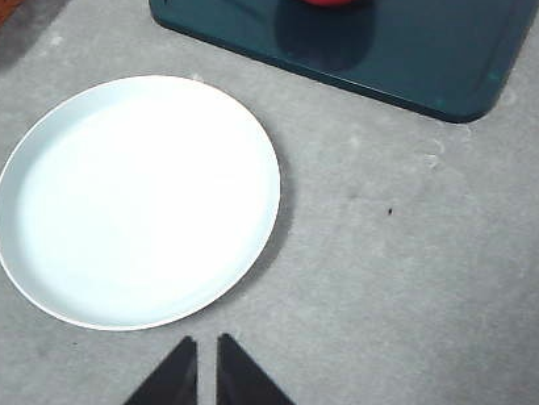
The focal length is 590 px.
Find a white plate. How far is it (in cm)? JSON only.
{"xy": [136, 208], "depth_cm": 38.6}
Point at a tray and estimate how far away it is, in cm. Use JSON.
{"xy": [427, 45], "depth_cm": 42.1}
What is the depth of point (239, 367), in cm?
10.5
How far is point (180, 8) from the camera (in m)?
0.469
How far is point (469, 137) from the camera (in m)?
0.386
